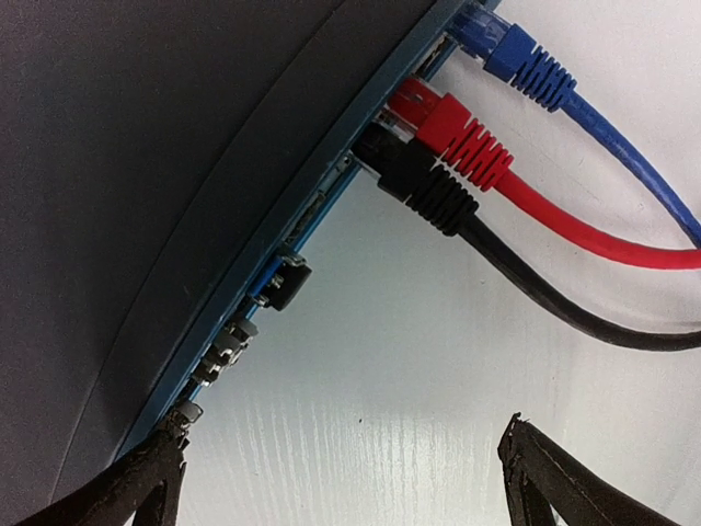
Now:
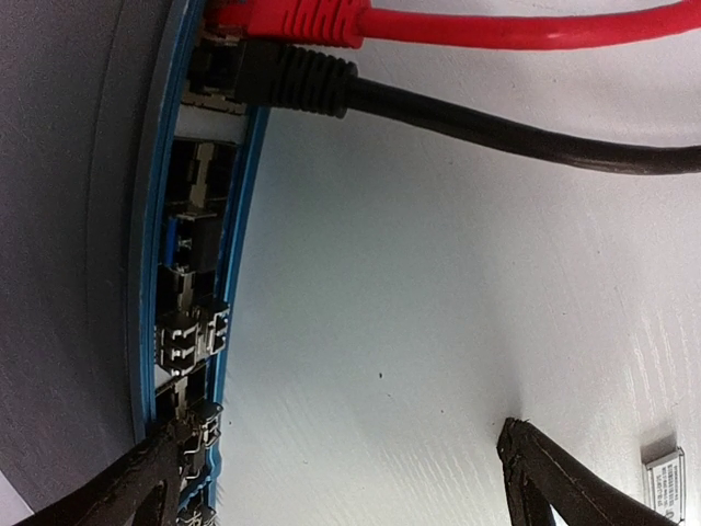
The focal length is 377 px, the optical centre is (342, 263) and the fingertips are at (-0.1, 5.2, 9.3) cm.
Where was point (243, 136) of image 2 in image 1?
[329, 187]
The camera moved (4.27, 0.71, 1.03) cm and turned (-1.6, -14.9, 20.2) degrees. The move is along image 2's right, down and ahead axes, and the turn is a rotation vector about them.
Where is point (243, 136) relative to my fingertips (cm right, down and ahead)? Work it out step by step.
Match in image 1: (329, 187)
Lens distortion: small
With the camera's turn undone = (329, 187) rotated by (1.6, 14.9, -20.2) degrees = (398, 167)
Shift in x = 398 − 243 = 155 px
Pixels from centre = 398 − 342 = 56 px
Depth = (focal length × move right − pixels from centre × move ahead) / shift = (377 × 4.27 − 56 × 1.03) / 155 = (1609.79 − 57.68) / 155 = 1552.11 / 155 = 10.0 cm
Right of the camera ≈ -2.8 cm
Down from the camera ≈ -3.6 cm
From the fingertips = (right, down, depth) − fingertips = (-2.8, -3.6, 10.0) − (-0.1, 5.2, 9.3) = (-2.7, -8.8, 0.7) cm
Between the fingers? no
